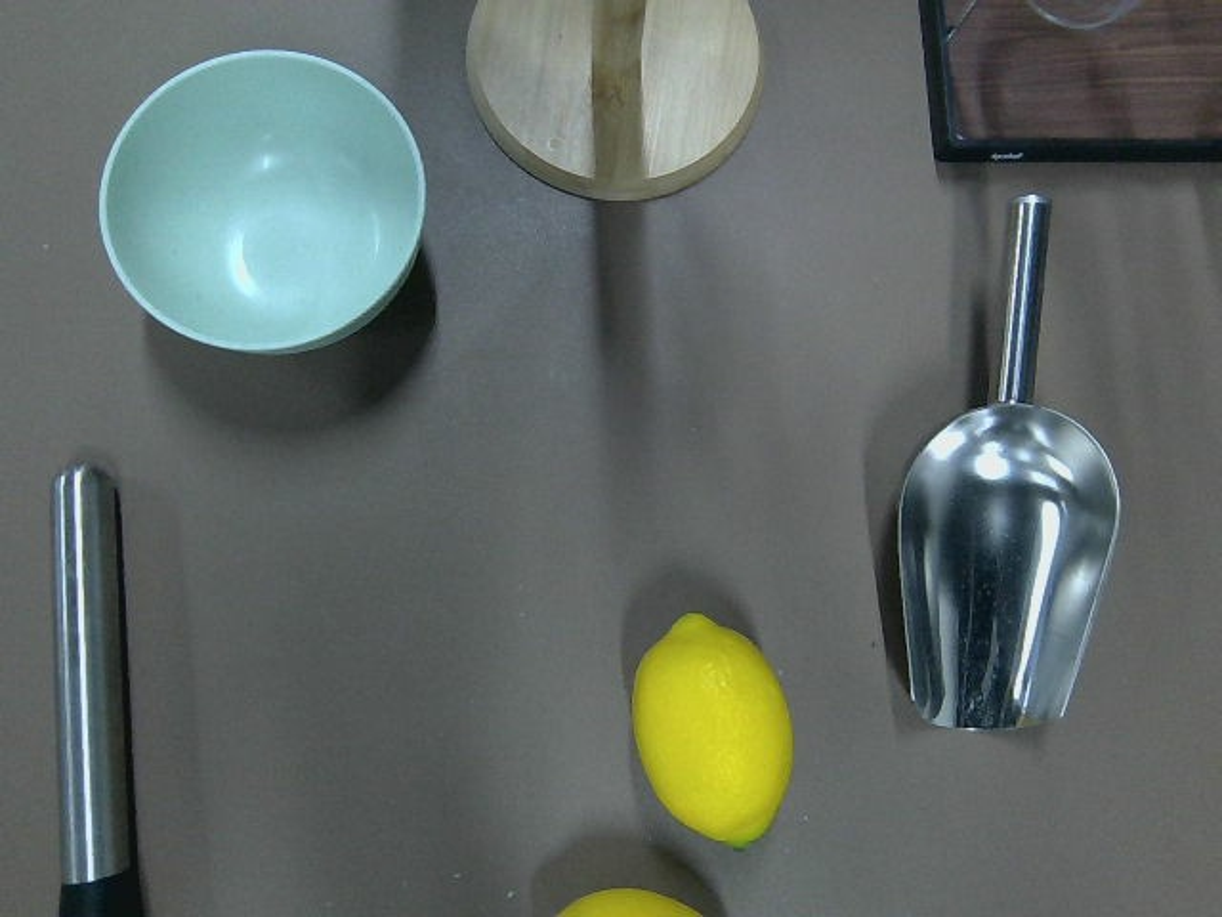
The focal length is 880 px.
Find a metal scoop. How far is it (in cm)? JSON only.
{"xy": [1012, 497], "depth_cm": 39.1}
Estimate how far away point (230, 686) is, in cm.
39.1
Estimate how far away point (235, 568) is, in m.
0.400
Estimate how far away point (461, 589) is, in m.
0.404
